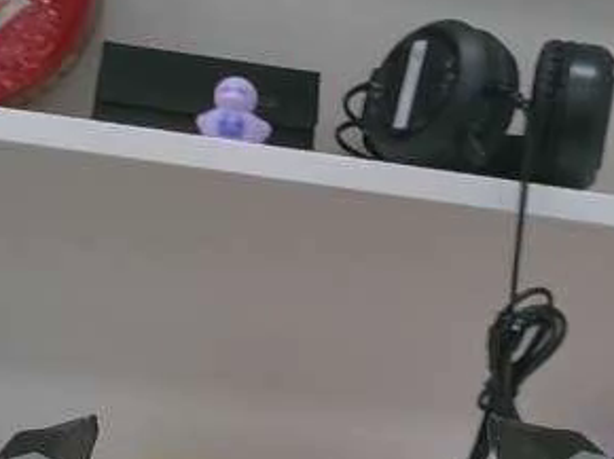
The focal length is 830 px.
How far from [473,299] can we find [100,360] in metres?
0.319

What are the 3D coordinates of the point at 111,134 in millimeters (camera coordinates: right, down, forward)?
(-106, -52, 443)

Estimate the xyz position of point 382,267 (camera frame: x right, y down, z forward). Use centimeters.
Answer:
(6.2, 3.2, 70.4)

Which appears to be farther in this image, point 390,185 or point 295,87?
point 295,87

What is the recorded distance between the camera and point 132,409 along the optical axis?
2.235 ft

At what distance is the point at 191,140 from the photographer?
45.2 cm

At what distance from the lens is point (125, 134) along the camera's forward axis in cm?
44.5

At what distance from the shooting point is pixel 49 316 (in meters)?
0.667

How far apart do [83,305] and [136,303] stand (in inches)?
1.71

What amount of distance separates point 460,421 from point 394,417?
2.28 inches

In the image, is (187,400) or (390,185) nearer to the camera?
(390,185)

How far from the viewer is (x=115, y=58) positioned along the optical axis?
1.880 feet

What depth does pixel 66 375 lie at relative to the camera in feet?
2.205

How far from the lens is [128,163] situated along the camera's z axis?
26.38 inches

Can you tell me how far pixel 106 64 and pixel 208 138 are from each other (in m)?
0.159

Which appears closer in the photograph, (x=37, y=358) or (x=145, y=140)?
(x=145, y=140)

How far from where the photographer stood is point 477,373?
72.2 centimetres

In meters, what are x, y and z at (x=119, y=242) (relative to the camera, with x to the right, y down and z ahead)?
(-0.155, 0.010, 0.672)

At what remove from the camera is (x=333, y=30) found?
686 millimetres

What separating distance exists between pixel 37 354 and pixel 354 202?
0.292m

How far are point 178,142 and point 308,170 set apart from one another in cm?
7.2
